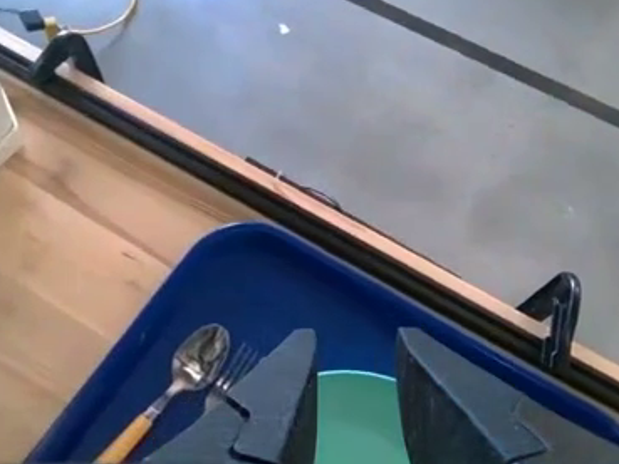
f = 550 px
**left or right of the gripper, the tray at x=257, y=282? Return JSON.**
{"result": "left"}

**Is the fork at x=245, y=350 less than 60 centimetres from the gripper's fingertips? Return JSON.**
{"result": true}

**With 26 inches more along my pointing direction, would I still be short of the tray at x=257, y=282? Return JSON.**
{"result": false}

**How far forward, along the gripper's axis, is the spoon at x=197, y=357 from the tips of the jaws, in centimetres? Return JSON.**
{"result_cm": 31.8}

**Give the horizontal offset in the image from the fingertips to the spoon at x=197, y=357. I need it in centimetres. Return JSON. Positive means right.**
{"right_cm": -11.0}

